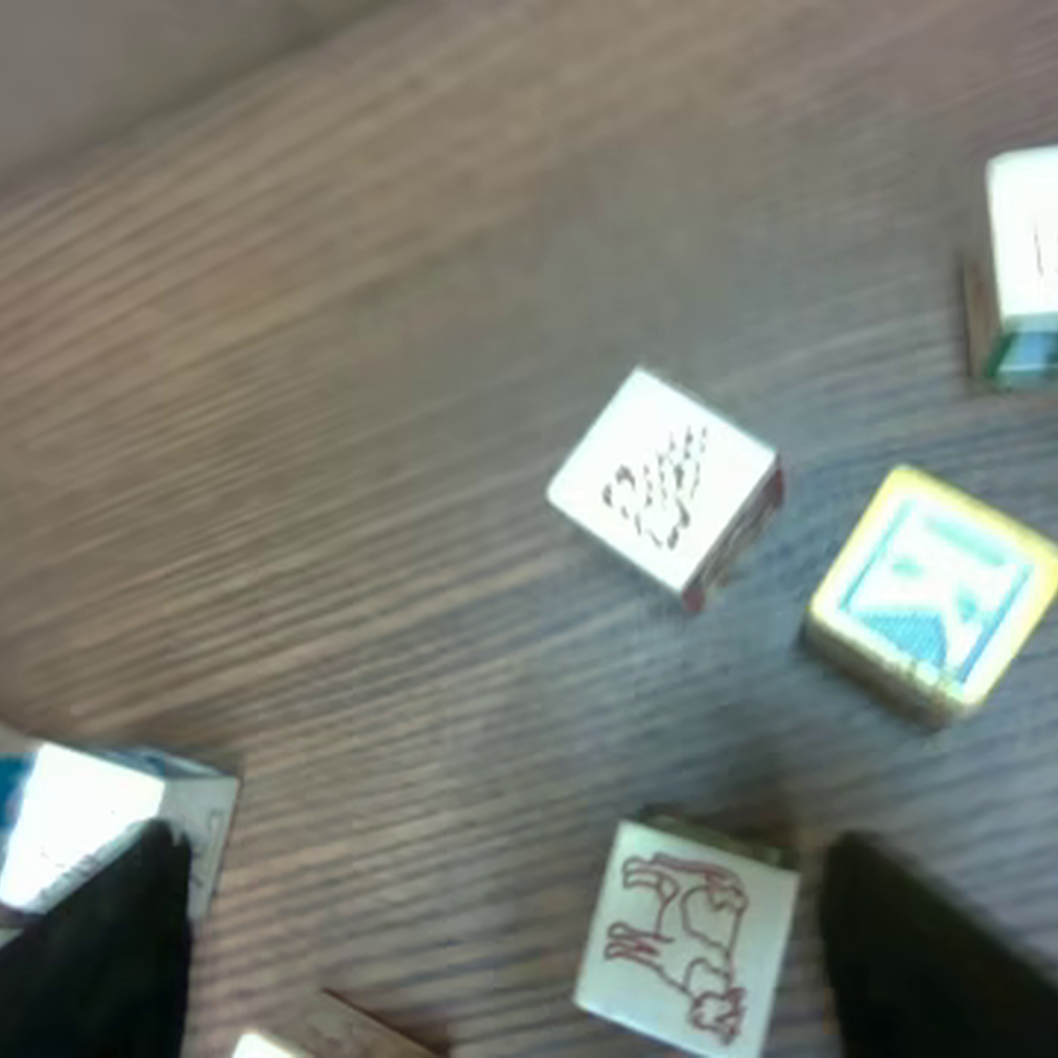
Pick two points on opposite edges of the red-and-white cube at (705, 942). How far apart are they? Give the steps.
Physical span ≈ 2.9 cm
Endpoints: (598, 914), (780, 962)
Span in pixels = √((780 − 598)² + (962 − 914)²) = 188 px
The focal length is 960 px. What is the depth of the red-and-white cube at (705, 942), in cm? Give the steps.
Distance = focal length × physical span ÷ span in pixels = 960 × 2.9 ÷ 188 = 14.8 cm
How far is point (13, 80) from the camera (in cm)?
23.0
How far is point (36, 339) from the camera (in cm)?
25.2
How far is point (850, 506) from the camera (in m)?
0.187
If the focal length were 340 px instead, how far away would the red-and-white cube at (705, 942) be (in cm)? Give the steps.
Distance = focal length × physical span ÷ span in pixels = 340 × 2.9 ÷ 188 = 5.2 cm
